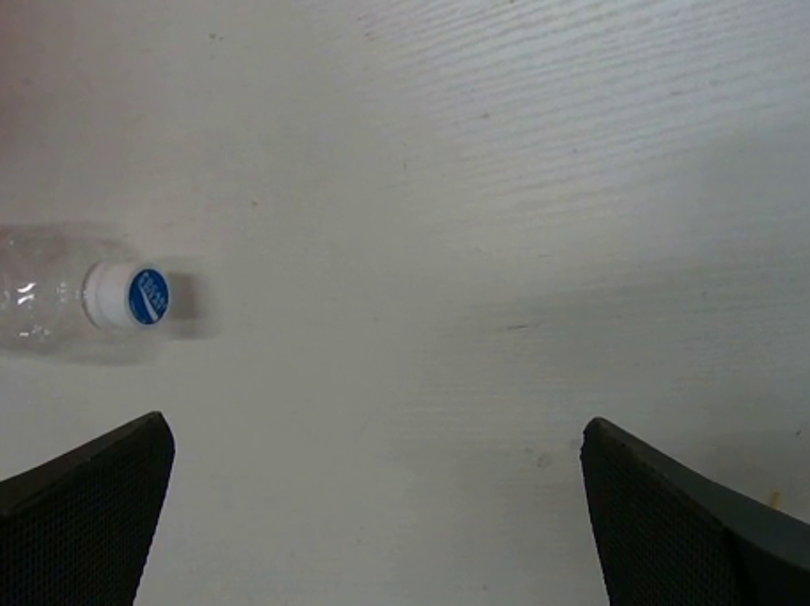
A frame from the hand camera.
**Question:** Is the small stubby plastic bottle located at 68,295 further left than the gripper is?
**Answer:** yes

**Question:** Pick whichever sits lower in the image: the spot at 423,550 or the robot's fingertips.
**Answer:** the spot at 423,550

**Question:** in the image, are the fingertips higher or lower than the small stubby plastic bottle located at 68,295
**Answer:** lower

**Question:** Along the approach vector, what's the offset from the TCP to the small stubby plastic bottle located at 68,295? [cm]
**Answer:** 15.4 centimeters

